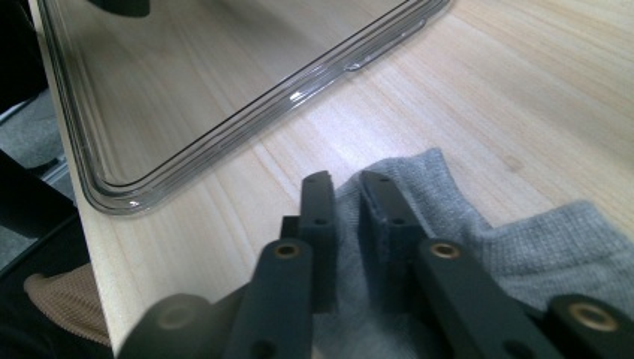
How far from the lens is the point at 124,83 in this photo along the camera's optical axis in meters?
0.178

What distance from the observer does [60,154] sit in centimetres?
115.0

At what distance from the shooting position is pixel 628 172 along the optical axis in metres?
0.100

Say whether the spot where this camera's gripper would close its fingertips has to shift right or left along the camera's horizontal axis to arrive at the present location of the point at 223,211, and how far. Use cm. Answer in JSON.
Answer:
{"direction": "left", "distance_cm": 4.6}

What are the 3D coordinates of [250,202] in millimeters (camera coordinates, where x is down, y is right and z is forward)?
(10, -26, 128)

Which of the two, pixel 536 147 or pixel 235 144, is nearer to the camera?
pixel 536 147

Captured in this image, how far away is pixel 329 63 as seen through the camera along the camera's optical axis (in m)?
0.147

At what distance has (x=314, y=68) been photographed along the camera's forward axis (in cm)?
14.8

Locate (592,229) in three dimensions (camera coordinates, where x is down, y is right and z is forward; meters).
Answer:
(0.013, 0.067, 0.078)

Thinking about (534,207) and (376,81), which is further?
(376,81)

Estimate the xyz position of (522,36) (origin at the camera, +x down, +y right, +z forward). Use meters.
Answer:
(-0.057, 0.084, 0.131)

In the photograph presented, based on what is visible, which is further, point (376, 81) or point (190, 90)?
point (190, 90)

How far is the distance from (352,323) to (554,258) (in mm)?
52

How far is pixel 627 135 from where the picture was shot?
104 millimetres

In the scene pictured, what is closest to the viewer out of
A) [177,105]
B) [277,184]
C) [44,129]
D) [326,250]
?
[326,250]

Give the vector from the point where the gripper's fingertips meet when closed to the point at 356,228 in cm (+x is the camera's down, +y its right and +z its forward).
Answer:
(0.8, 0.3, -2.0)

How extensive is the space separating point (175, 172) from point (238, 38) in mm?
81

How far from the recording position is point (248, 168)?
135 millimetres

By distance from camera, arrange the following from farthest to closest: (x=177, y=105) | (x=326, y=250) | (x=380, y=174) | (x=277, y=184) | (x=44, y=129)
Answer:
(x=44, y=129)
(x=177, y=105)
(x=277, y=184)
(x=380, y=174)
(x=326, y=250)

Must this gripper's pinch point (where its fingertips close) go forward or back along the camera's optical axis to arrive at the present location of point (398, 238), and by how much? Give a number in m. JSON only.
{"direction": "back", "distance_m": 0.042}

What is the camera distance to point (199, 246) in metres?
0.125

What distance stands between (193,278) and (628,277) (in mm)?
126

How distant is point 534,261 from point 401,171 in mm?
41

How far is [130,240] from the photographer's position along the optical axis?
13.4 cm

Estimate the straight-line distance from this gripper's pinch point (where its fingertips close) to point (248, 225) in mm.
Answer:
38

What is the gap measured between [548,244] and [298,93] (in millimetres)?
107

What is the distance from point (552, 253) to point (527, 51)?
87mm
